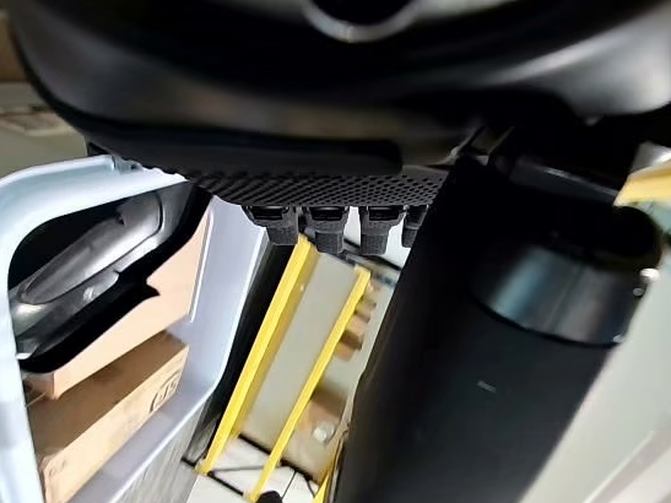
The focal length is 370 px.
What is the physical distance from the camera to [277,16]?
44mm

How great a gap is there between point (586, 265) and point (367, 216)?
89 mm

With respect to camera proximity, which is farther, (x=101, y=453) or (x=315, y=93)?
(x=101, y=453)

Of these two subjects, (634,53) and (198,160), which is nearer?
(634,53)

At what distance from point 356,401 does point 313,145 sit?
0.05 meters

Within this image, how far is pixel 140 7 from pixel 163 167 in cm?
3.1

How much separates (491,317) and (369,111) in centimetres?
3.3

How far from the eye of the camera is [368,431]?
6.7cm

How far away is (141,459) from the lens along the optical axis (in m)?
0.56

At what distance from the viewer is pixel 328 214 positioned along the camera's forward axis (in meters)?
0.13

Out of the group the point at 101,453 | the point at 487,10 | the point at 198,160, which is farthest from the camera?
the point at 101,453

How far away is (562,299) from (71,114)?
0.249 ft

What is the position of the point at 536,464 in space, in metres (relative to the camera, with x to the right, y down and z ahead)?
(0.033, 0.035, 0.057)

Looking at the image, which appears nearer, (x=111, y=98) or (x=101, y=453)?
(x=111, y=98)

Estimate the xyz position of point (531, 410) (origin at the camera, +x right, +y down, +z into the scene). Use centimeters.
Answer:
(2.9, 2.4, 5.3)

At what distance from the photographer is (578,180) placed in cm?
4.8

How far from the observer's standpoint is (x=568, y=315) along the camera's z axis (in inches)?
1.88

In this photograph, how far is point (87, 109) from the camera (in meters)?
0.06

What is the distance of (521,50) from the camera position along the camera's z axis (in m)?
0.04

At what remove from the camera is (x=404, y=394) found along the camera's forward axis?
0.06 meters

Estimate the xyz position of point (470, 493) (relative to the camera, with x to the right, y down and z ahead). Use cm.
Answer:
(2.3, 4.2, 6.1)

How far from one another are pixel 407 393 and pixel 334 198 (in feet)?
0.17

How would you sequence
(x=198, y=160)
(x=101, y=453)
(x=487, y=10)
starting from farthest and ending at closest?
(x=101, y=453) → (x=198, y=160) → (x=487, y=10)
